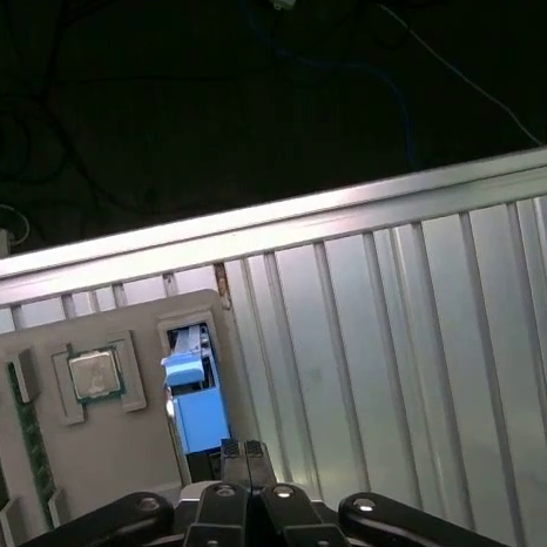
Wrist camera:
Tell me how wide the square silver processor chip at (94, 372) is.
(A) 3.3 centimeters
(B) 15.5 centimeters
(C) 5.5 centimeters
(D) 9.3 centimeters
A

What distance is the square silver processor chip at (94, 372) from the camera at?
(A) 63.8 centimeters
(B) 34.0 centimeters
B

